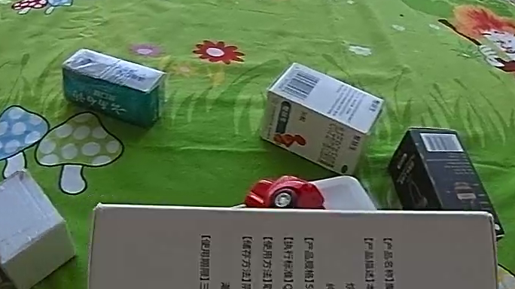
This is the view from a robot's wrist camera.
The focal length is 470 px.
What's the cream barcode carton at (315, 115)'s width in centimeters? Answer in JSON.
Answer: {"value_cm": 6.5}
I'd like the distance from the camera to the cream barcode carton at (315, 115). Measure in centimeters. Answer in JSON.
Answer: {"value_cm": 27.7}
